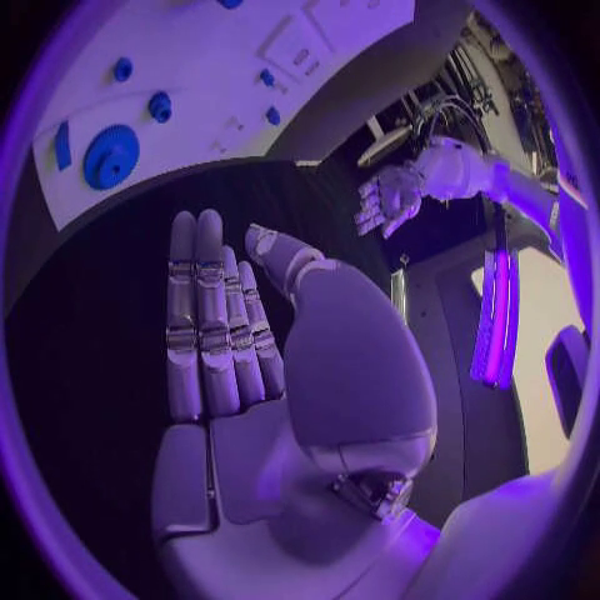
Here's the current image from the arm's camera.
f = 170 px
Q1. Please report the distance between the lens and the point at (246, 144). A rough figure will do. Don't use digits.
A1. Twenty-five centimetres.

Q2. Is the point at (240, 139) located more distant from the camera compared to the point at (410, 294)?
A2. No.

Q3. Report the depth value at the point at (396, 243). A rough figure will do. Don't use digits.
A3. Two hundred thirty-eight centimetres.

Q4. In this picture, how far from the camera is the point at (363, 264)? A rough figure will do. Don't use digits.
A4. One hundred sixty-two centimetres.

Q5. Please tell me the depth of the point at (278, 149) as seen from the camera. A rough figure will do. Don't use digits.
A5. Thirty-five centimetres.

